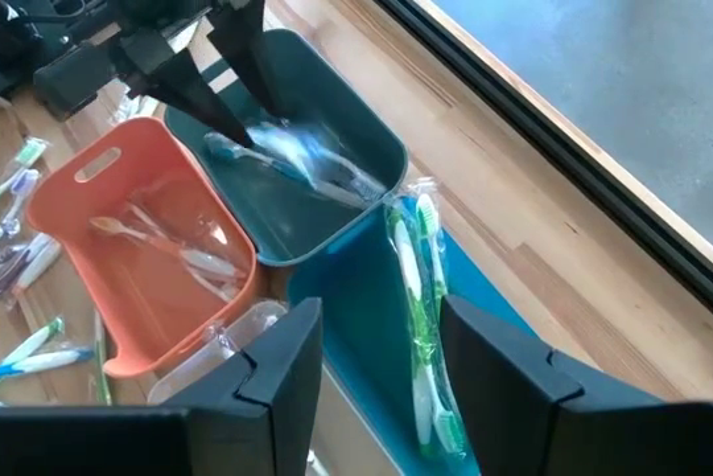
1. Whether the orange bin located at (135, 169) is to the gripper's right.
no
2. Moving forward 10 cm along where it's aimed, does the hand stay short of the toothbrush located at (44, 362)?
yes
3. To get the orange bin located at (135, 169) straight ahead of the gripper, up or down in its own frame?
down
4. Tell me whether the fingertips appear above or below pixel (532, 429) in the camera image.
above
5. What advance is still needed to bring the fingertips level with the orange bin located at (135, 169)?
31.9 cm
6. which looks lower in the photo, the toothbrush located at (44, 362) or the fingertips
the toothbrush located at (44, 362)
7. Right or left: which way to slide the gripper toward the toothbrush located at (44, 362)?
left
